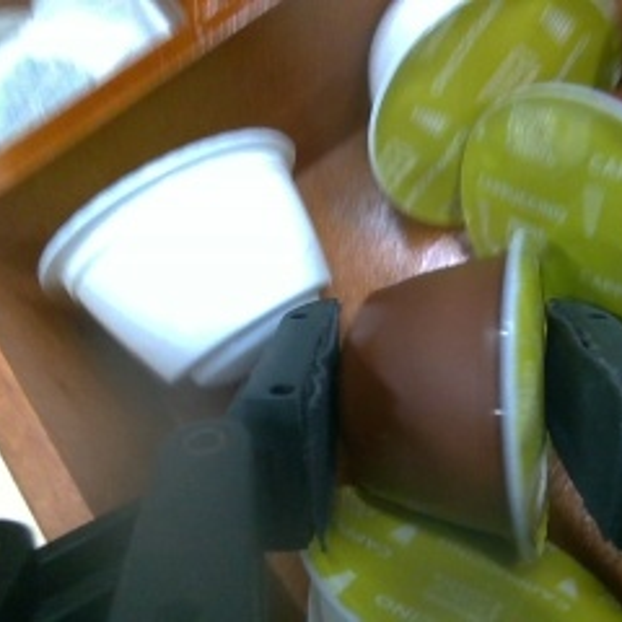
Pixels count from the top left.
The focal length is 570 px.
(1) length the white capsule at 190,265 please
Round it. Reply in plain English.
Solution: It measures roughly 2 inches.
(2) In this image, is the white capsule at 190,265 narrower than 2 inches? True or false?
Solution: True.
